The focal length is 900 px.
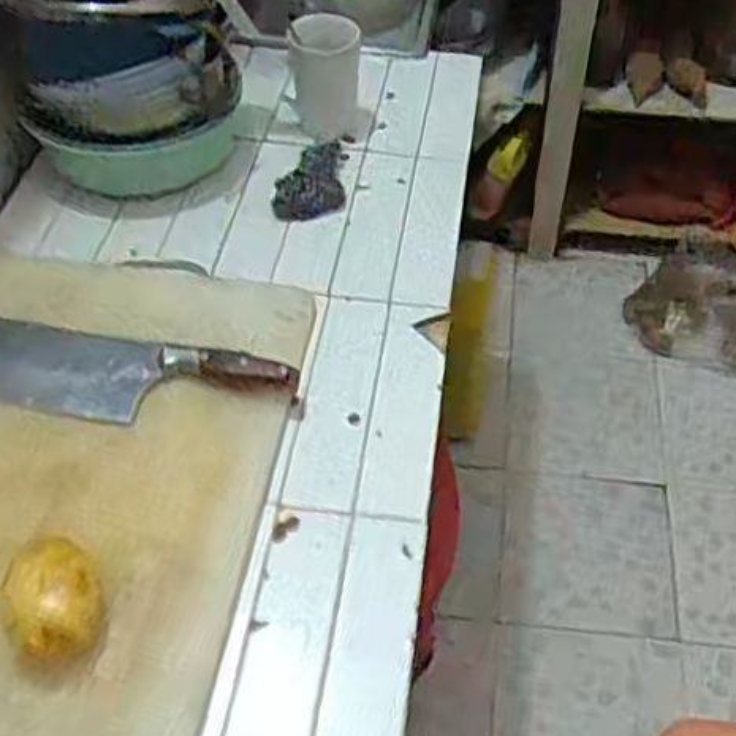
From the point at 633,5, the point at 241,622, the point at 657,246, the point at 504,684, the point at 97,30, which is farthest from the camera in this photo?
the point at 657,246

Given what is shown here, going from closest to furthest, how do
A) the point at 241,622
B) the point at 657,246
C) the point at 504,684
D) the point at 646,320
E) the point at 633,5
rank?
the point at 241,622
the point at 504,684
the point at 633,5
the point at 646,320
the point at 657,246

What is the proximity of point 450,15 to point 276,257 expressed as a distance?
0.852 meters

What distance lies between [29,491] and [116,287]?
0.208 meters

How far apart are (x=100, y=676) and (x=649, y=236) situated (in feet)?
5.153

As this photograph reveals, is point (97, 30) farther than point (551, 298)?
No

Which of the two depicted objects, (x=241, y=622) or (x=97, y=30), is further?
(x=97, y=30)

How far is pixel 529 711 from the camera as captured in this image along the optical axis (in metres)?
1.373

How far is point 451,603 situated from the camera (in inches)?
57.20

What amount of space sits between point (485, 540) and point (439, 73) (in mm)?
771

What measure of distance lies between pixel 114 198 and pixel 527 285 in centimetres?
107.8

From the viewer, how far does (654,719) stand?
136.3 cm

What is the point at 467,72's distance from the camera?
1.170 meters

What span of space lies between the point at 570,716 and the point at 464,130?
2.907 feet

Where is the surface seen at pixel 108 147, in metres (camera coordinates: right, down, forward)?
(-0.256, -0.219, 0.912)

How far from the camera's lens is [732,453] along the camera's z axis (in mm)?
1624

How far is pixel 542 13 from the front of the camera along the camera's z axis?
5.027ft

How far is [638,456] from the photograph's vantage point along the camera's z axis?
163.4 centimetres

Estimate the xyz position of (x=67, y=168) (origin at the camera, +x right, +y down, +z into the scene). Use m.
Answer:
(-0.306, -0.204, 0.945)

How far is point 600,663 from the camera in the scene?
1.410m

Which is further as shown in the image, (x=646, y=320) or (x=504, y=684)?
(x=646, y=320)

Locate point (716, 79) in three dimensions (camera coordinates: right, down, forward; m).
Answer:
(0.654, -0.542, 1.634)

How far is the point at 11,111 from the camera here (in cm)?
90.1
